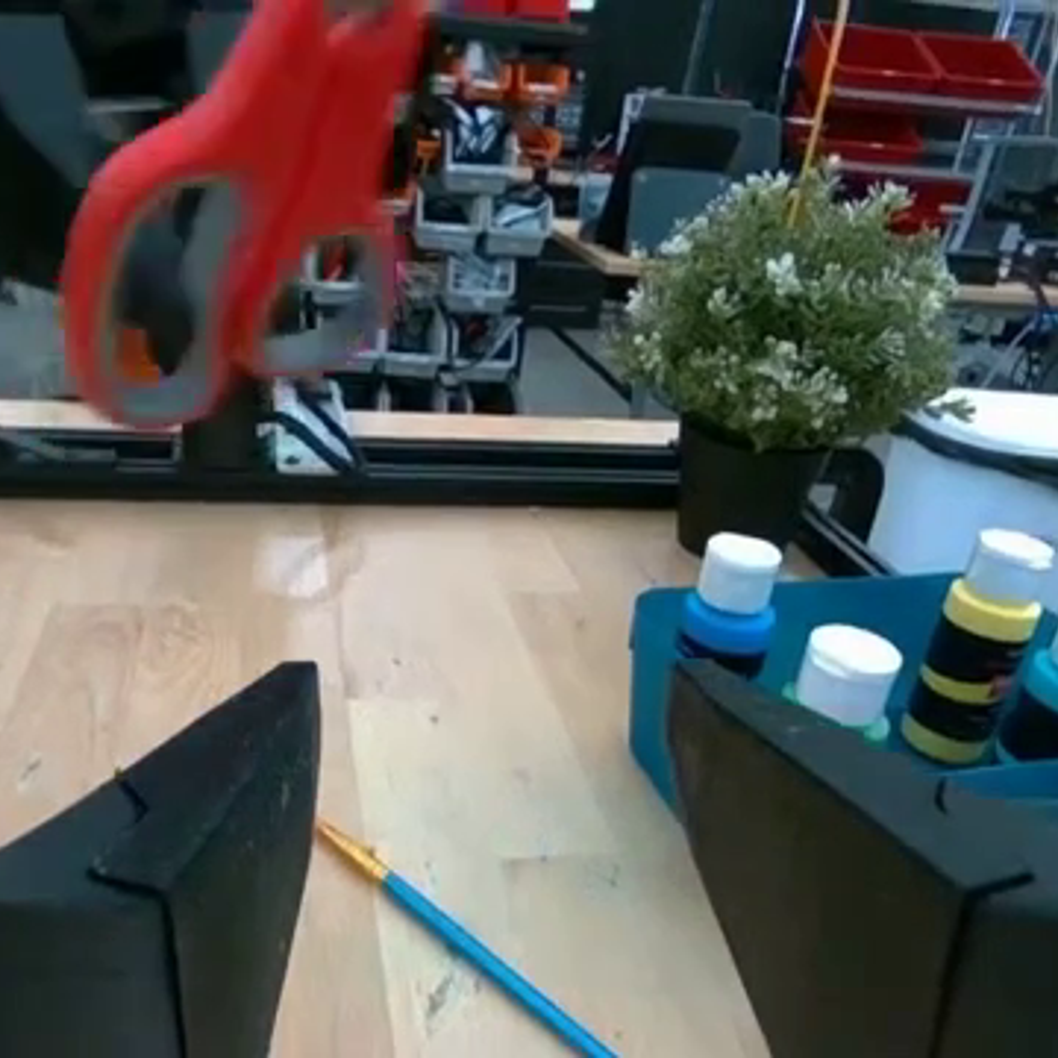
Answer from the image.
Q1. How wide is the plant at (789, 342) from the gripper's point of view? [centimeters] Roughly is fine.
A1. 15 centimeters

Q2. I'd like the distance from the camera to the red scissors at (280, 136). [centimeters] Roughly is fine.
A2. 16 centimeters

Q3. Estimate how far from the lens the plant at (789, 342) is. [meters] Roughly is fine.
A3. 0.47 meters

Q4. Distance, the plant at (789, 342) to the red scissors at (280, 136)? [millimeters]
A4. 379 millimeters

